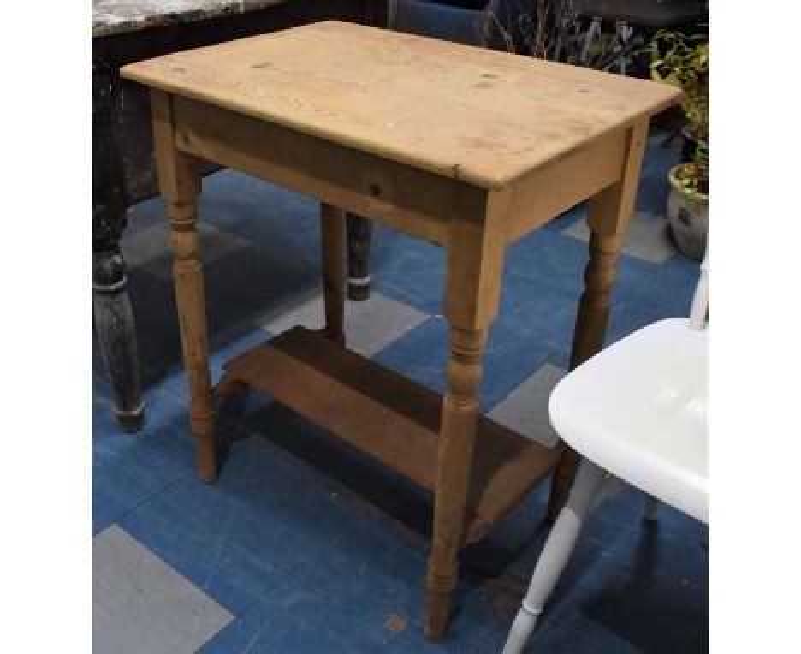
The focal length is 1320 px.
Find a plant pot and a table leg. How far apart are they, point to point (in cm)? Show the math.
Plant pot: pixel (688, 216), depth ~ 302.4 cm
Table leg: pixel (461, 392), depth ~ 173.2 cm
Offset across the image ~ 67.4 cm
Depth offset = 302.4 - 173.2 = 129.2 cm
Straight-line distance = sqrt(offset across the image**2 + depth offset**2) = sqrt(67.4**2 + 129.2**2) = 145.7 cm
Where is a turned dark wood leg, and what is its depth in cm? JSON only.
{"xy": [110, 257], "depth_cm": 216.1}
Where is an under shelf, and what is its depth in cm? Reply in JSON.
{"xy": [392, 420], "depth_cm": 207.8}
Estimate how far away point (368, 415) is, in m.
2.090
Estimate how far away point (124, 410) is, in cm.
232.4
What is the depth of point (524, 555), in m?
2.109
